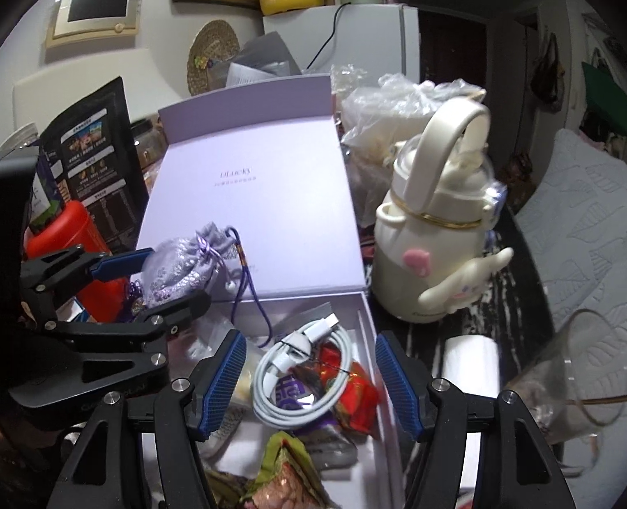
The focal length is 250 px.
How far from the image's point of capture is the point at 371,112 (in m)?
0.24

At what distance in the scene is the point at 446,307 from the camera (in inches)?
6.65

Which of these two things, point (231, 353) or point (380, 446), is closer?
point (231, 353)

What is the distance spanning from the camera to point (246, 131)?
0.910 ft

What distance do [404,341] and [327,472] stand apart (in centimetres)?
13.5

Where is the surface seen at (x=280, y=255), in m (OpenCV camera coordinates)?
(-0.028, 0.001, 0.208)

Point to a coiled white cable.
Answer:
(300, 368)

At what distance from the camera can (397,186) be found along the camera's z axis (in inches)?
6.67

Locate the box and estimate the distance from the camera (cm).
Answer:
(367,310), 18.0 cm

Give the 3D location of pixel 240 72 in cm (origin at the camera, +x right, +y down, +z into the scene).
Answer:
(-12.3, -31.4, 33.8)

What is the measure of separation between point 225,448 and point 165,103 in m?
0.55

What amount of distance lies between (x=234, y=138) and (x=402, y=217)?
220mm

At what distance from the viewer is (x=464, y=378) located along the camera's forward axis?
15.8 centimetres

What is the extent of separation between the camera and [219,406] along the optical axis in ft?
0.24

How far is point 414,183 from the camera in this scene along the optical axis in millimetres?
143

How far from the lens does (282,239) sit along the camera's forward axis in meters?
0.21

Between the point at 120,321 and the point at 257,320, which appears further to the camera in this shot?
the point at 120,321

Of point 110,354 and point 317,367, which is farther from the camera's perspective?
point 317,367

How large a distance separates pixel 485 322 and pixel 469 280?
0.11m
